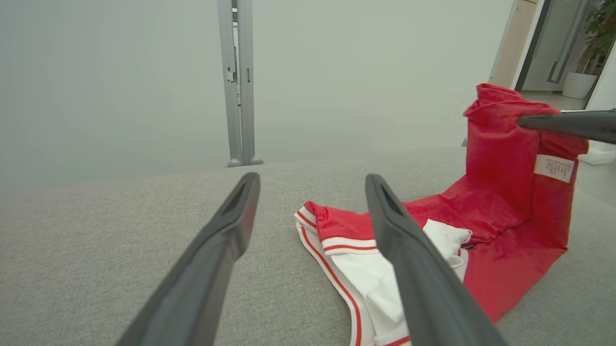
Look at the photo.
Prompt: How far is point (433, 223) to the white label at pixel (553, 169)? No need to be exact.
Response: 14 centimetres.

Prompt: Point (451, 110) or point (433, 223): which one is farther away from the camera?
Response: Point (451, 110).

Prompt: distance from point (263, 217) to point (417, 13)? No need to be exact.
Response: 82 centimetres.

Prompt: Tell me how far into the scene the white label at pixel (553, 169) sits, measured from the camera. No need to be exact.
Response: 26 centimetres.

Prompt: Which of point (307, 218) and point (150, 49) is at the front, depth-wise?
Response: Point (307, 218).

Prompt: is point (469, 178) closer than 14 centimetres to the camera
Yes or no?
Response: No.

